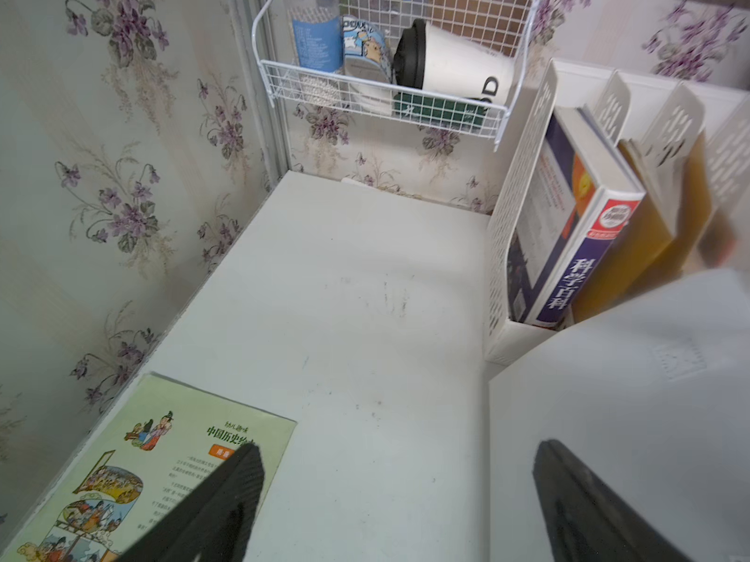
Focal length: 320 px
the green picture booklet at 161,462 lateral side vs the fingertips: left
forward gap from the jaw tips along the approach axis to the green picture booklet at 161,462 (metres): 0.148
